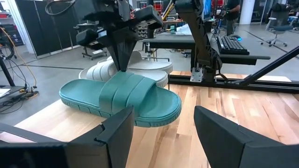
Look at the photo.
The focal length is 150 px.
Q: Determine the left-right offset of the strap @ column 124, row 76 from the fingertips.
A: 60 millimeters to the left.
